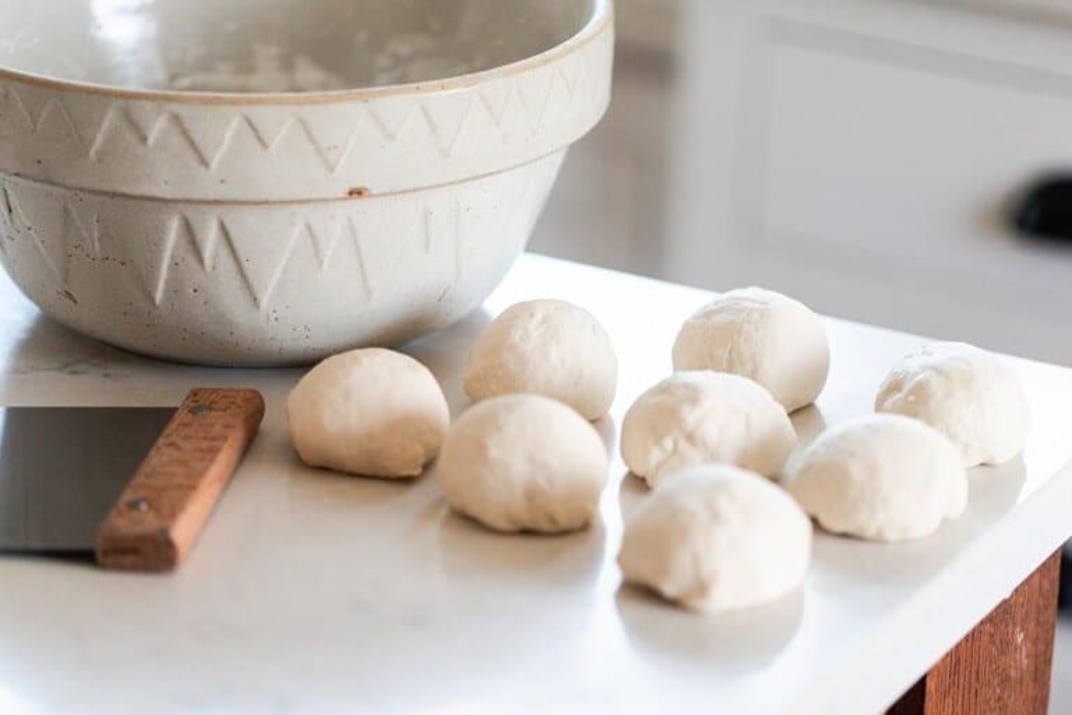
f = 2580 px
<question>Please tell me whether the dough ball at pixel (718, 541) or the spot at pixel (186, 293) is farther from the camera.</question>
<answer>The spot at pixel (186, 293)</answer>
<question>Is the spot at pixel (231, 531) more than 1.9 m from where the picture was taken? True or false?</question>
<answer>False</answer>
